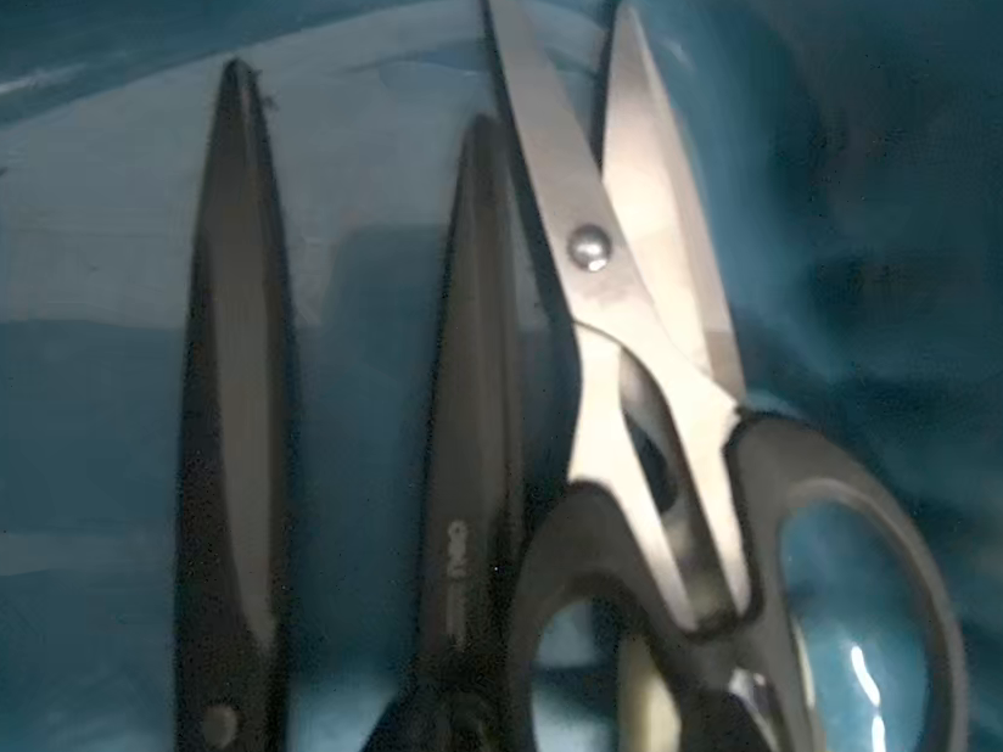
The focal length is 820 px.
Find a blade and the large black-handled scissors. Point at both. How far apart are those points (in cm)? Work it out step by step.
Blade: pixel (646, 169), depth ≈ 11.2 cm
Large black-handled scissors: pixel (679, 550), depth ≈ 10.5 cm
Difference in the image plane ≈ 4.7 cm
Depth difference = 11.2 - 10.5 = 0.7 cm
Distance = √(difference in the image plane² + depth difference²) = √(4.7² + 0.7²) = 4.8 cm
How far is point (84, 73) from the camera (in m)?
0.105
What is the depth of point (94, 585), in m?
0.105
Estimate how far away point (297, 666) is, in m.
0.108
